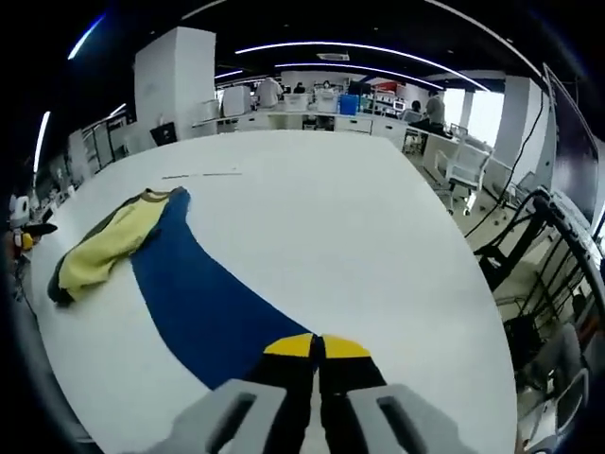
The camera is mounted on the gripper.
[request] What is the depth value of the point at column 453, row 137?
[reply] Measured from the camera, the point at column 453, row 137 is 1.856 m away.
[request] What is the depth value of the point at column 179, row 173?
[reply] Measured from the camera, the point at column 179, row 173 is 0.470 m away.
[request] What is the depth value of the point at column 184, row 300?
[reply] Measured from the camera, the point at column 184, row 300 is 0.163 m away.
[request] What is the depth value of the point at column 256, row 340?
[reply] Measured from the camera, the point at column 256, row 340 is 0.141 m away.
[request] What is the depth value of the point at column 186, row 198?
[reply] Measured from the camera, the point at column 186, row 198 is 0.336 m away.
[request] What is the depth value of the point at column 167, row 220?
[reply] Measured from the camera, the point at column 167, row 220 is 0.270 m away.
